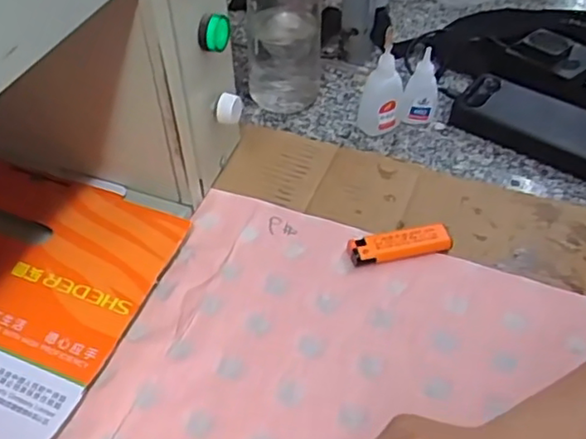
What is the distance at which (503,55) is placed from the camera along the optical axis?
65.3 centimetres

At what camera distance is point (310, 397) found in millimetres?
426

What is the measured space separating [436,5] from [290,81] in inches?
9.18

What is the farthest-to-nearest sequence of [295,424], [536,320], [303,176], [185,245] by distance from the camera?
[303,176] → [185,245] → [536,320] → [295,424]

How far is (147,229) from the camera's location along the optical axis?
1.673ft

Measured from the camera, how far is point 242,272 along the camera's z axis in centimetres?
50.5

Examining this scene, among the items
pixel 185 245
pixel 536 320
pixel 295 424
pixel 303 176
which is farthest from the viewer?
pixel 303 176

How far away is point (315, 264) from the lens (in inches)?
20.02

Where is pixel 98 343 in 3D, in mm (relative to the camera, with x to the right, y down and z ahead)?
(-138, 88, 440)

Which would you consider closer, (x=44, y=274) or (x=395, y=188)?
(x=44, y=274)

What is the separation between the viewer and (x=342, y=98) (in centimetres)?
67.2

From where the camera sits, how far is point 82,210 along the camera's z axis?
523 mm

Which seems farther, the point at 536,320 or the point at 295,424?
the point at 536,320

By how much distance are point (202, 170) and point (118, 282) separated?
13.6cm

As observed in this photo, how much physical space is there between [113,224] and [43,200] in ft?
0.24

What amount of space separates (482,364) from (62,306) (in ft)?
1.00

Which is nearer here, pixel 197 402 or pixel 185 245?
pixel 197 402

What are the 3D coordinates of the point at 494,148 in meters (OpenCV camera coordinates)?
(0.190, -0.067, 0.603)

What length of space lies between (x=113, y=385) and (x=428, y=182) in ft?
1.05

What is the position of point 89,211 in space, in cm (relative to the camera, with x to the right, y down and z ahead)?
(-17.2, -0.7, 52.2)

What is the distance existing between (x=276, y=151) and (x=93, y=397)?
28.6 centimetres

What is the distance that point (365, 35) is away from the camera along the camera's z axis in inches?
27.47

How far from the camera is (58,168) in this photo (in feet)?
1.88
